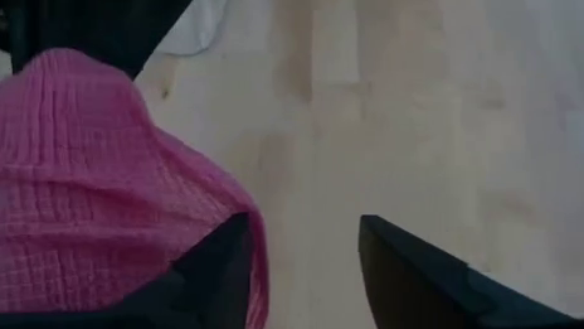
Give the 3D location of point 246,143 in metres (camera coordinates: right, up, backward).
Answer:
(-0.039, 0.018, -0.342)

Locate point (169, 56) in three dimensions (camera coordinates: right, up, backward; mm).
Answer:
(-118, 104, -381)

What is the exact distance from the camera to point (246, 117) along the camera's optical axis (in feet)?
1.158

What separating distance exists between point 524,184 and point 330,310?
180 mm

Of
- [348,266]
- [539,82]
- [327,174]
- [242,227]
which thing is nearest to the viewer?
[242,227]

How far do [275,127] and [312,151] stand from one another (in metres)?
0.039

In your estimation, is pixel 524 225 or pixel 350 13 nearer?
pixel 524 225

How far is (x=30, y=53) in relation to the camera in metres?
0.112

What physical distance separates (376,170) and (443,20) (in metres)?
0.176

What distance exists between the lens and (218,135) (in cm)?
34.5

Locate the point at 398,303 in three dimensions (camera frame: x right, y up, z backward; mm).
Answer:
(21, -27, -82)

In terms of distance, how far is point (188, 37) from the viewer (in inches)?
15.35

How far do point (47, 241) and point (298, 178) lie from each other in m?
0.242

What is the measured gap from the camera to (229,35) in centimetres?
39.1

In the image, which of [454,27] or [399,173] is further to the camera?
[454,27]

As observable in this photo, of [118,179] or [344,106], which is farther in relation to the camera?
[344,106]

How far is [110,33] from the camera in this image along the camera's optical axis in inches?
4.55

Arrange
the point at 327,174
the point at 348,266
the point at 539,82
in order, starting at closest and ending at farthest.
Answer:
the point at 348,266 < the point at 327,174 < the point at 539,82

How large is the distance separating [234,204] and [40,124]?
0.059 meters

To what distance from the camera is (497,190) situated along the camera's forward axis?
323mm

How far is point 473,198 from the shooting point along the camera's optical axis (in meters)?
0.321

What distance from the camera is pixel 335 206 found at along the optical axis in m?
0.318
